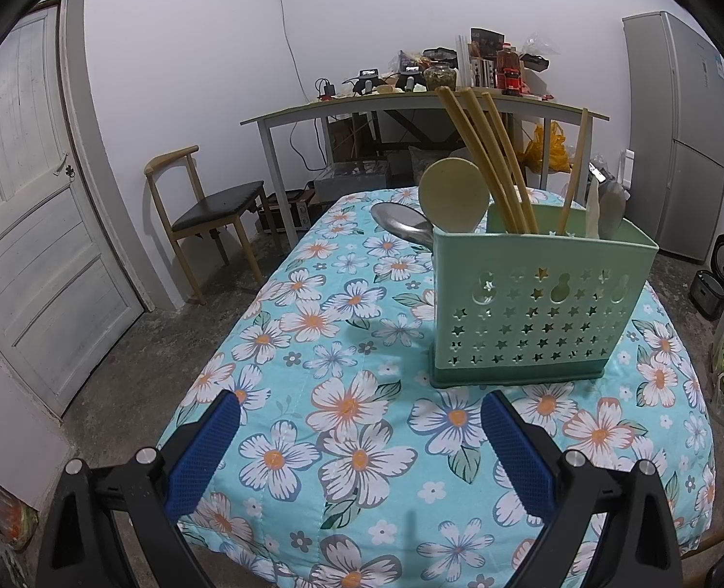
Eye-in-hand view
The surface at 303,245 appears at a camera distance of 19.0 inches.
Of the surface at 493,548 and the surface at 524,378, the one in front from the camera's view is the surface at 493,548.
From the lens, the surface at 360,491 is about 7.0 inches away.
